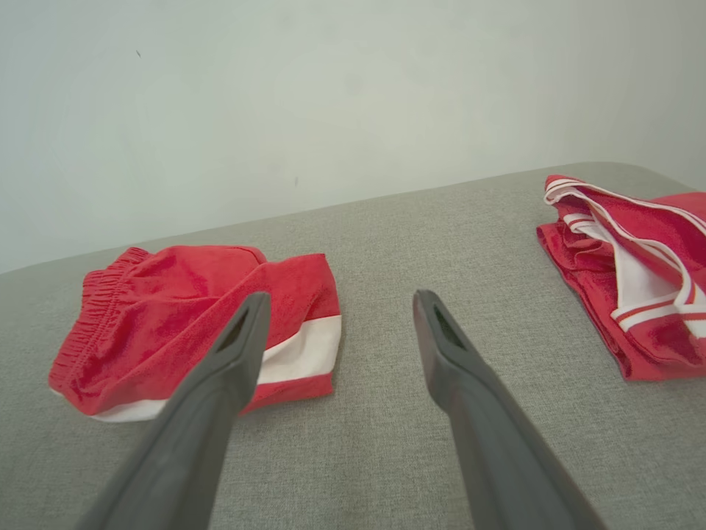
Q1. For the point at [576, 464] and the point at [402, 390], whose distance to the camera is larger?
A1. point at [402, 390]

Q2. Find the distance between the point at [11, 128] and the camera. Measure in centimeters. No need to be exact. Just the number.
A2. 62

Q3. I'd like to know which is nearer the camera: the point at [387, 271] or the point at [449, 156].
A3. point at [387, 271]

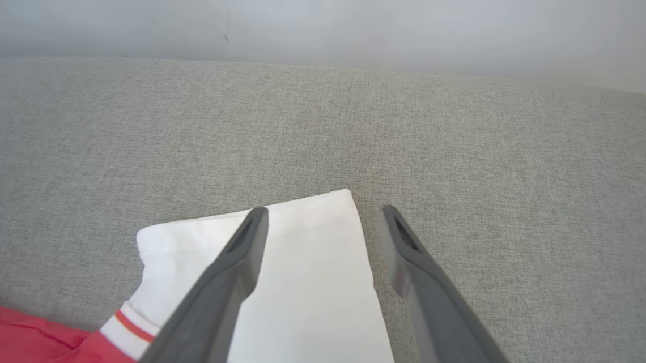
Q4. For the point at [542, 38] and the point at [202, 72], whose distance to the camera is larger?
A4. point at [542, 38]

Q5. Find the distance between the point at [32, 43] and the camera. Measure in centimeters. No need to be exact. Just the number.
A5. 42

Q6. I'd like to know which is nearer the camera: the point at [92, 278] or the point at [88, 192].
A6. point at [92, 278]

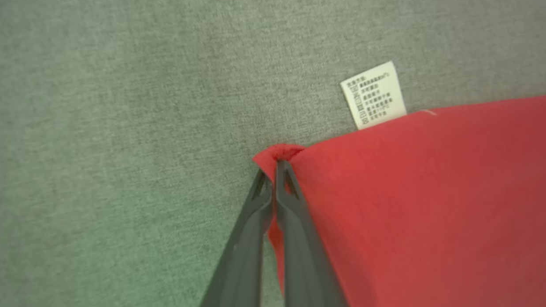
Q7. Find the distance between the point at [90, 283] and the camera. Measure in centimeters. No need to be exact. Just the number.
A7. 9

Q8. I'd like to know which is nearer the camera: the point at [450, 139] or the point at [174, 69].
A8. point at [174, 69]

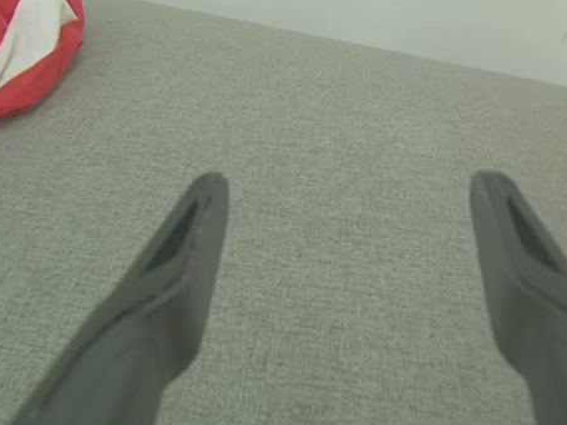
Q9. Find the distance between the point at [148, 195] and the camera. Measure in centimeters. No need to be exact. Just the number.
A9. 27

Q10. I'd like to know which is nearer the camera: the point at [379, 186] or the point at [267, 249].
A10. point at [267, 249]

